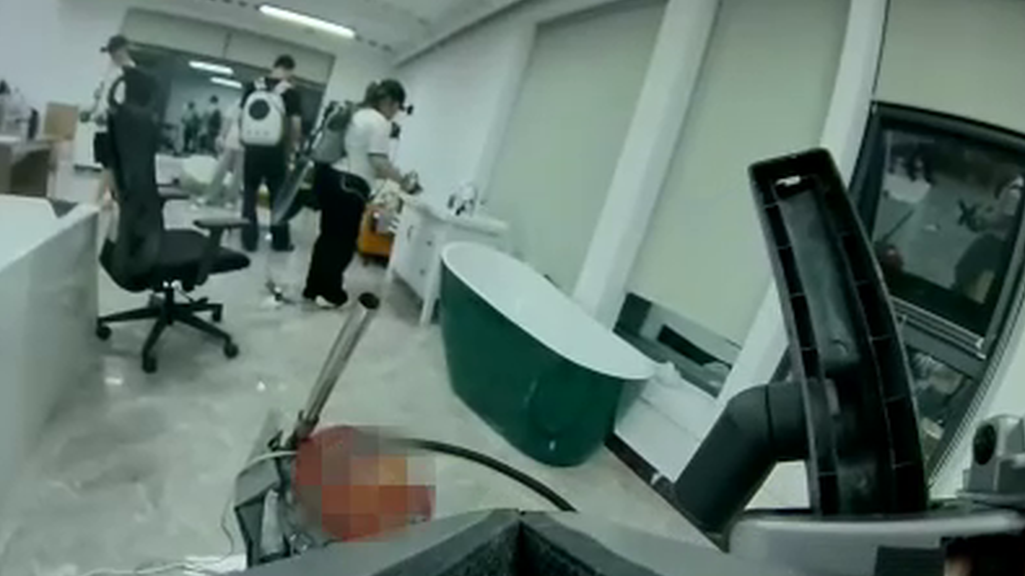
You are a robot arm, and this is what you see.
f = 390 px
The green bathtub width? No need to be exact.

Approximately 97cm.

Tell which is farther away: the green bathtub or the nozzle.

The green bathtub.

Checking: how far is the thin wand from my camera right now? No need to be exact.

Approximately 57cm.

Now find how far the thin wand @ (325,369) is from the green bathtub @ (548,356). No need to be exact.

Approximately 100cm.

